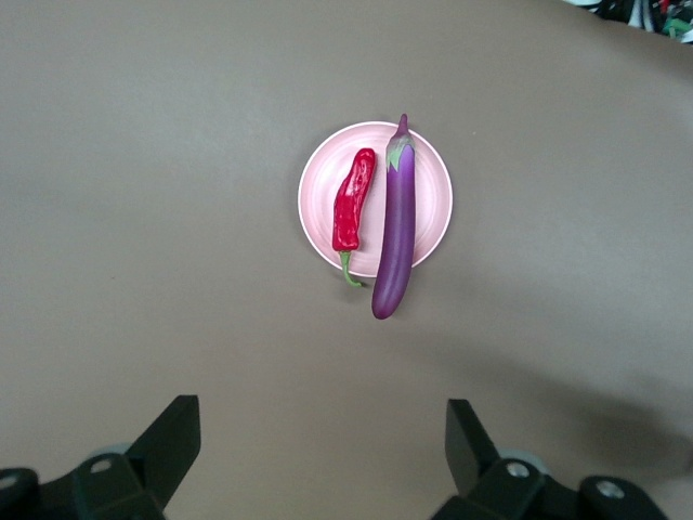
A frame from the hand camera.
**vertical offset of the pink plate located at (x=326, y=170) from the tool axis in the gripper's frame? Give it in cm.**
up by 15.2 centimeters

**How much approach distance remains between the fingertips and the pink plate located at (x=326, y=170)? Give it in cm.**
40.7 centimeters

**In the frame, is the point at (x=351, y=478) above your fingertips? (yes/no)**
no

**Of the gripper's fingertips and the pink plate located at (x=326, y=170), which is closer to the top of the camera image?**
the pink plate located at (x=326, y=170)

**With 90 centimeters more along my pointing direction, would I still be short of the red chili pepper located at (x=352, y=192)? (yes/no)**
no

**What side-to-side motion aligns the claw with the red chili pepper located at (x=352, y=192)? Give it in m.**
right by 0.013 meters

